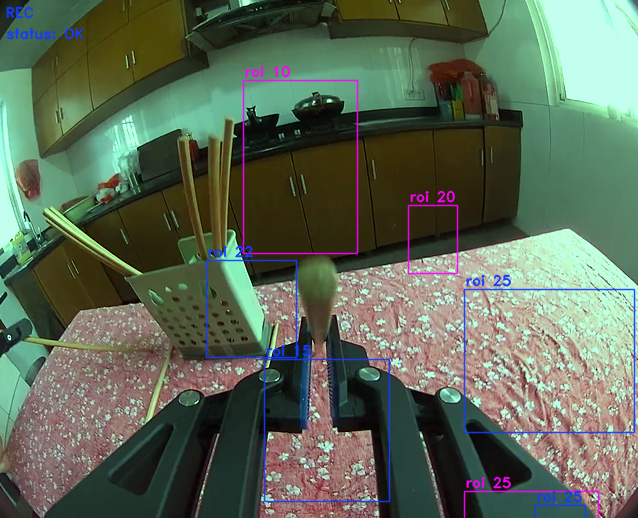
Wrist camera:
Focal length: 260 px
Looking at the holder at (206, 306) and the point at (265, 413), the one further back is the holder at (206, 306).
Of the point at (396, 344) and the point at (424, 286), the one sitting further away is the point at (424, 286).
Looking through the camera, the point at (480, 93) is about one hundred twenty-four centimetres away.
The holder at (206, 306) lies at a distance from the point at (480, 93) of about one hundred ninety-five centimetres.
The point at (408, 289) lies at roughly thirty-six centimetres from the camera.
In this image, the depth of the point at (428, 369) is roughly twenty-four centimetres.
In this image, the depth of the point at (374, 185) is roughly one hundred thirty-six centimetres.
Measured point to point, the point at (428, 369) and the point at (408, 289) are fourteen centimetres apart.
